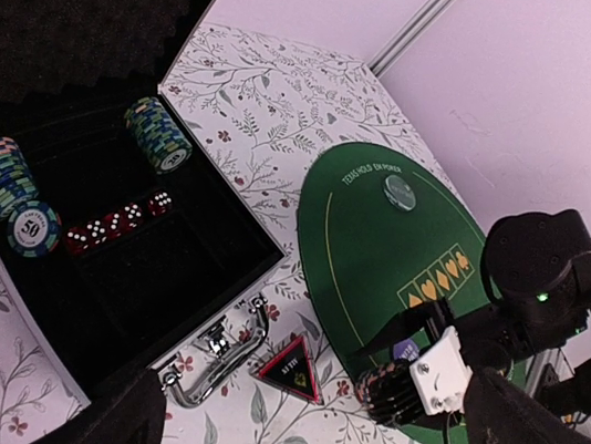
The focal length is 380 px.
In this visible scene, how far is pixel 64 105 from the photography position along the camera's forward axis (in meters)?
0.252

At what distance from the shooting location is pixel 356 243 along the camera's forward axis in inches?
17.20

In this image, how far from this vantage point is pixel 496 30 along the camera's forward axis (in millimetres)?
636

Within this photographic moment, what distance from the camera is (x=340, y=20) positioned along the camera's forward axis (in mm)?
653

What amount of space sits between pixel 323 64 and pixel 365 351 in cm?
53.7

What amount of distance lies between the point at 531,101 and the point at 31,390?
843mm

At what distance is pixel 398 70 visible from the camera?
817 millimetres

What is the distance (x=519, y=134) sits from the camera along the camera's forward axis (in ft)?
2.141

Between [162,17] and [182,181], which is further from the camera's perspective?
[182,181]

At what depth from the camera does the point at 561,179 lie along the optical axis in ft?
1.992

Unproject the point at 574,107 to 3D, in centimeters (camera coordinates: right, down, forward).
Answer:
(53.4, -21.3, 56.0)

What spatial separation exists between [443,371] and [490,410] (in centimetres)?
17.1

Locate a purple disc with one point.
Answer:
(407, 350)

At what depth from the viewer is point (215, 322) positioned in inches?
9.99

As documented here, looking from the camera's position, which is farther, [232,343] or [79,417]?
[232,343]

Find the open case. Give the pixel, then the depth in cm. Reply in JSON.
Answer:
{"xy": [128, 274], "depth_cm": 25.6}

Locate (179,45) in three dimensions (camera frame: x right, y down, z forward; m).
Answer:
(-0.103, -0.152, 0.295)

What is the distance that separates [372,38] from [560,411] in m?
0.817

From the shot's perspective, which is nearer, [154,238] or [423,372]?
[423,372]
